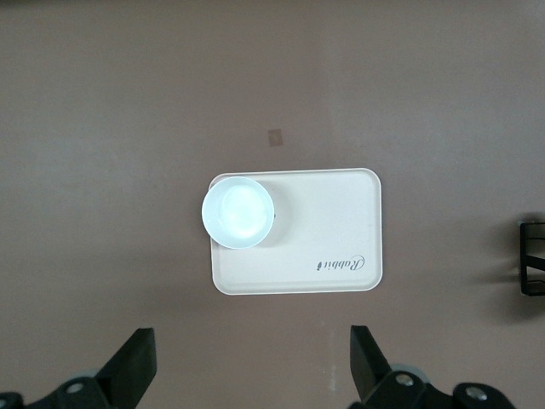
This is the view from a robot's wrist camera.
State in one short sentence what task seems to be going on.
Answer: The robot seems to be placing the round pale blue object on the white tray or picking it up.
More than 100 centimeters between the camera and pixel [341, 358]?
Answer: No
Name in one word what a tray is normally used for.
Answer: Carrying
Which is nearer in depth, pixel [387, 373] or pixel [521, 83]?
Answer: Pixel [387, 373]
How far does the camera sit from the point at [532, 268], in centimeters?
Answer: Roughly 58.5 centimeters
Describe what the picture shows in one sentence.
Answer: A round pale blue object sits on the left side of a white rectangular tray on a brownish-grey surface, with black gripper parts at the bottom and a black object at the right edge.
